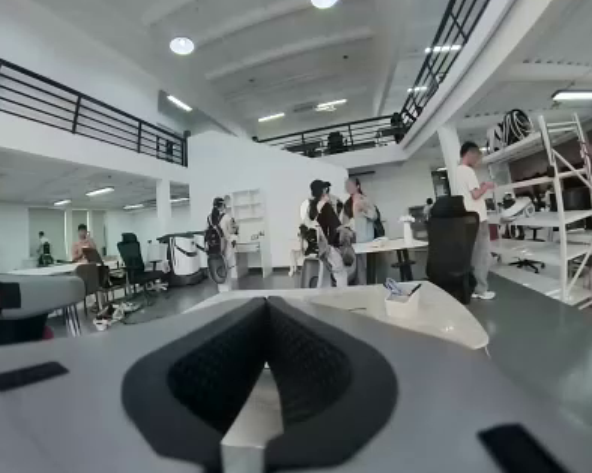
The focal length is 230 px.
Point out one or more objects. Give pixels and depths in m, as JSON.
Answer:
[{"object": "small white holder", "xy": [398, 293], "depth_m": 0.827}, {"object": "table", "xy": [444, 317], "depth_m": 0.737}]

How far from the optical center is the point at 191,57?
457.2cm

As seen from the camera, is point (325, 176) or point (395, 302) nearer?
point (395, 302)

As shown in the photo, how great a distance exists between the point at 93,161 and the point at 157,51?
348.6 cm

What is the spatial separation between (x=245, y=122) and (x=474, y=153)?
27.578 feet

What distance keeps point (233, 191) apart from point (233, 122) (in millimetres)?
4371

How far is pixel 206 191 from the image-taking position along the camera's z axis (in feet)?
16.54

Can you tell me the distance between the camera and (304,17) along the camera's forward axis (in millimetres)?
3836

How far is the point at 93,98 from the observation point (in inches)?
108.93

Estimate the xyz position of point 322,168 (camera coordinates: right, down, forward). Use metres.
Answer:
(0.564, -1.386, 4.568)

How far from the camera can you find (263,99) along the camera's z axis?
23.680 feet

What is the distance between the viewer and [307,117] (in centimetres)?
833.3

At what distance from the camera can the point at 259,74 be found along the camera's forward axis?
5.82 metres

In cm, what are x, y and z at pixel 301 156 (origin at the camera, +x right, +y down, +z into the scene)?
(13.0, -167.3, 460.4)

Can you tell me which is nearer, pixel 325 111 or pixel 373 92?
pixel 373 92

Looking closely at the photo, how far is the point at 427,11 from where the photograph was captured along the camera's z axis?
324.8 cm

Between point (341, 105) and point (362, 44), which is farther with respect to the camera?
point (341, 105)

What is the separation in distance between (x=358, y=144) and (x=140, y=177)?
18.589 ft
